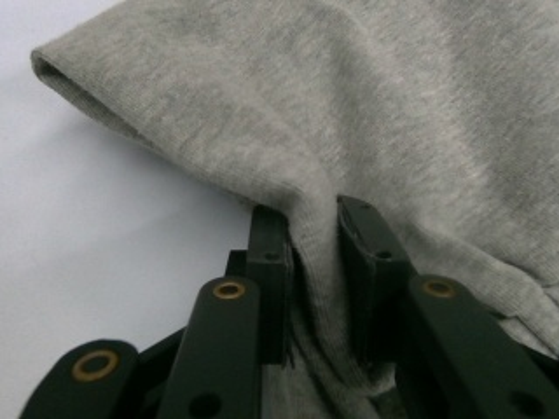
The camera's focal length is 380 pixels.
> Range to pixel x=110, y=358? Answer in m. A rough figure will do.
Around 0.06 m
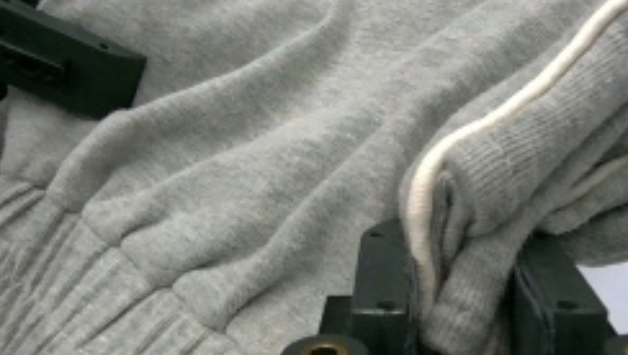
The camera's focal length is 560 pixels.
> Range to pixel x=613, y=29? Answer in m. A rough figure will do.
Around 0.08 m
